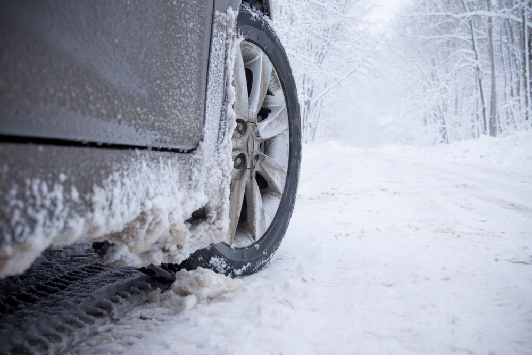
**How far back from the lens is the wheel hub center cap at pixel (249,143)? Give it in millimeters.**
958 millimeters

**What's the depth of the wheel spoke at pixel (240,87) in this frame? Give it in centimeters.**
90.1 centimeters

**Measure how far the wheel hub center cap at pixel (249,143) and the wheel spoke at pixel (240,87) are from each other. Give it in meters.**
0.142 meters

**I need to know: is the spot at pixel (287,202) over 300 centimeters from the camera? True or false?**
false

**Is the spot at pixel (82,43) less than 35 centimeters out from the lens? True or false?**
false

